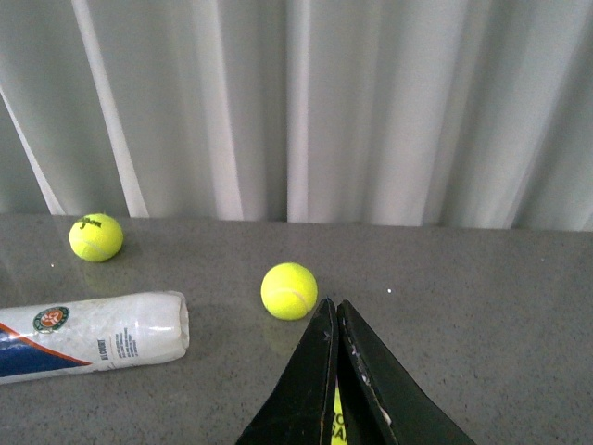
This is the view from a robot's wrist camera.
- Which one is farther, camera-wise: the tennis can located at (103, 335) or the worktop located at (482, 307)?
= worktop
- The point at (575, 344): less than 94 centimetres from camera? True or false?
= True.
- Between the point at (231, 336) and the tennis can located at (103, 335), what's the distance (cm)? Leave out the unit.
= 13.6
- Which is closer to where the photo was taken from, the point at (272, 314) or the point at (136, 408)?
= point at (136, 408)
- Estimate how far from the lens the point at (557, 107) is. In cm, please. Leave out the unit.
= 54.4
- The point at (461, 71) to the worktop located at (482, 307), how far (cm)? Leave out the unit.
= 33.3
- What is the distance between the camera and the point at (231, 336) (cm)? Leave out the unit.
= 43.1
